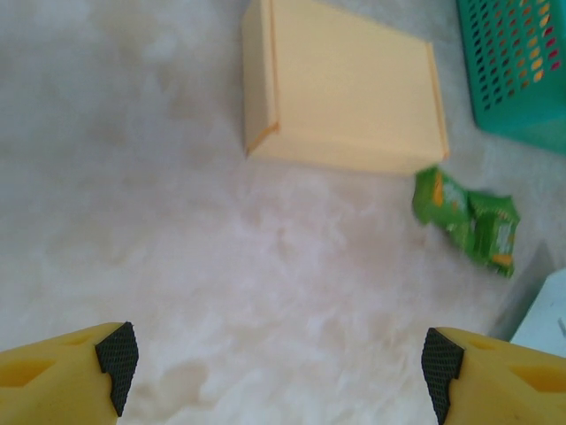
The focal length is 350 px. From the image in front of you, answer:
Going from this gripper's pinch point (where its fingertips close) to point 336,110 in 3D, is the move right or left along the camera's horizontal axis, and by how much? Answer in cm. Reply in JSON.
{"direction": "right", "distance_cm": 3.7}

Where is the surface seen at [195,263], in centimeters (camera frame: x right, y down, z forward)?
(-4.8, 2.8, 20.5)

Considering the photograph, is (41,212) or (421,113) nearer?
(41,212)

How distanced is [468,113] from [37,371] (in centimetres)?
40.8

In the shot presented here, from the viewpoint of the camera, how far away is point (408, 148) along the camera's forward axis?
9.70 inches

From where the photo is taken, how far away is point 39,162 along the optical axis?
17.9cm

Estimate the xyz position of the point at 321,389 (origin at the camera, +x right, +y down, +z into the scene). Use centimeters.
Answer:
(2.9, 11.3, 22.6)

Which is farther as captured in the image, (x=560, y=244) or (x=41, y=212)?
(x=560, y=244)

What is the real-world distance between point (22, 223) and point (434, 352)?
18.8 cm

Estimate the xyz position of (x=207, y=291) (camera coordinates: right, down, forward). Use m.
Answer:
(-0.041, 0.045, 0.205)

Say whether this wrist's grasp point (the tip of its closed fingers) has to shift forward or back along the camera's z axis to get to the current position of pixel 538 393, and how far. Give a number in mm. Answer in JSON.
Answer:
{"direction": "back", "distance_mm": 35}

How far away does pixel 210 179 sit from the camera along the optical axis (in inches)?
8.65

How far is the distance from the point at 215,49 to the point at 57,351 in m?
0.220

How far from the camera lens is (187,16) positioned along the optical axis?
0.234m

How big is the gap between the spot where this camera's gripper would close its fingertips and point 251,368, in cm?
12.9

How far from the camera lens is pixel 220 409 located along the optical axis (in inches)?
7.70

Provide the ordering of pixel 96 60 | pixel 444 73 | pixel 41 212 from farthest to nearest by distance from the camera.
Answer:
pixel 444 73, pixel 96 60, pixel 41 212

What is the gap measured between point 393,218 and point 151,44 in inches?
8.52

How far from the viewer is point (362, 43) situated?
9.69 inches

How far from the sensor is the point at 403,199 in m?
0.294

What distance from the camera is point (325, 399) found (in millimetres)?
226

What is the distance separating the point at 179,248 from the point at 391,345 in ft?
0.562

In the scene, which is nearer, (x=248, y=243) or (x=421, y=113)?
(x=248, y=243)

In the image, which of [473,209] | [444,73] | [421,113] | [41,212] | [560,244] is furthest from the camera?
[560,244]

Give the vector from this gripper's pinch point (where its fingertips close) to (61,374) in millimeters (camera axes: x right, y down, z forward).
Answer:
(-41, -5, -30)

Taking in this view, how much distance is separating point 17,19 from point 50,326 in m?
0.165

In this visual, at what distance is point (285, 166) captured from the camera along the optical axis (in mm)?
247
